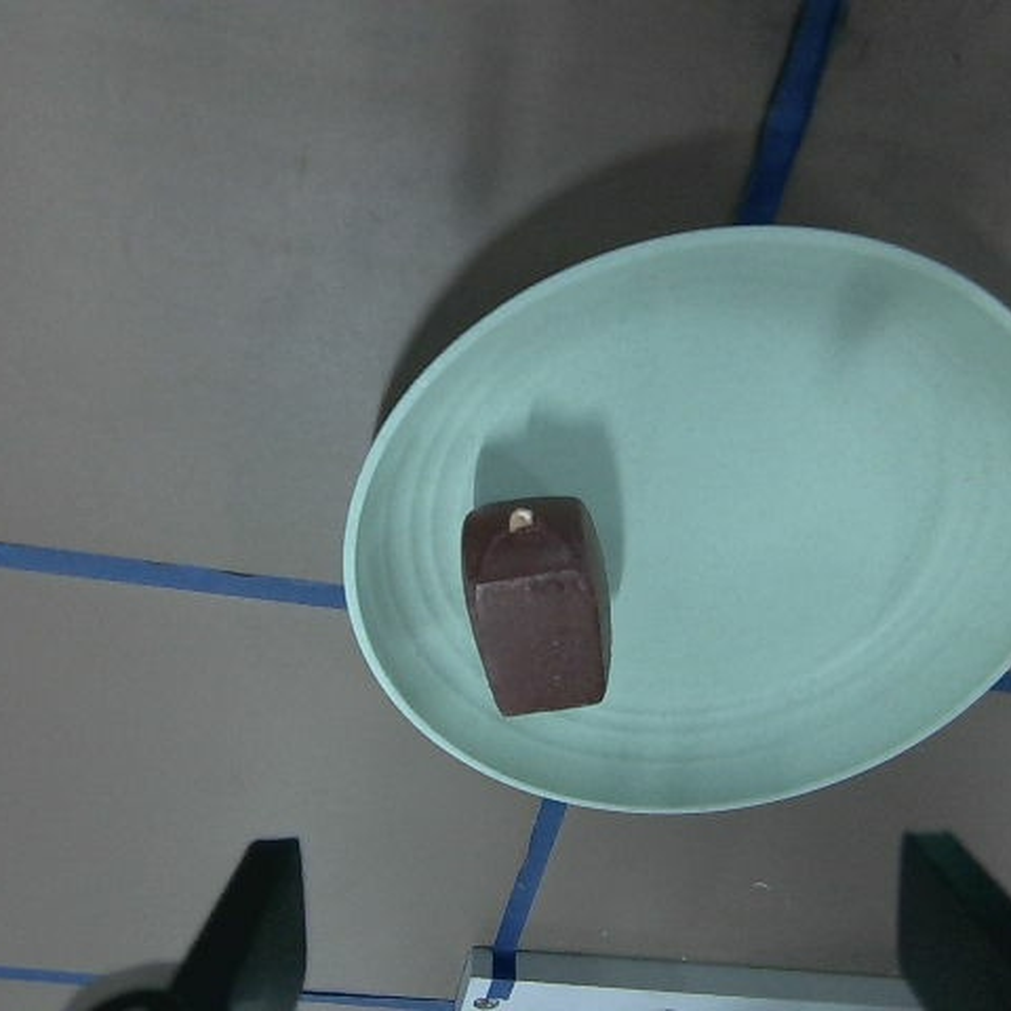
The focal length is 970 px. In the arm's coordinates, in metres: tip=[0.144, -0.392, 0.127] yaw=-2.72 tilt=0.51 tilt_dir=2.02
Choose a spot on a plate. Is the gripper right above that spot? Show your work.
Plate: at (820, 447)
Going straight down, the gripper lands at: (560, 506)
Error right in the picture ≈ 0.073 m
Error up in the picture ≈ -0.002 m
Picture right, in the arm's axes = (cos(yaw), sin(yaw)) = (cos(-2.72), sin(-2.72)) = (-0.912, -0.409)
Picture up, in the arm's axes = (-sin(yaw), cos(yaw)) = (0.409, -0.912)
Move = error right × picture right + error up × picture up = 0.073 × (-0.912, -0.409) + (-0.002) × (0.409, -0.912) = (-0.067, -0.028) m
Target = tip + move = (0.144, -0.392) + (-0.067, -0.028) = (0.077, -0.420) m
Length of the move = √((-0.067)² + (-0.028)²) = 0.073 m
Lined up (within 0.02 m)? 0.073 ≥ 0.02, so no
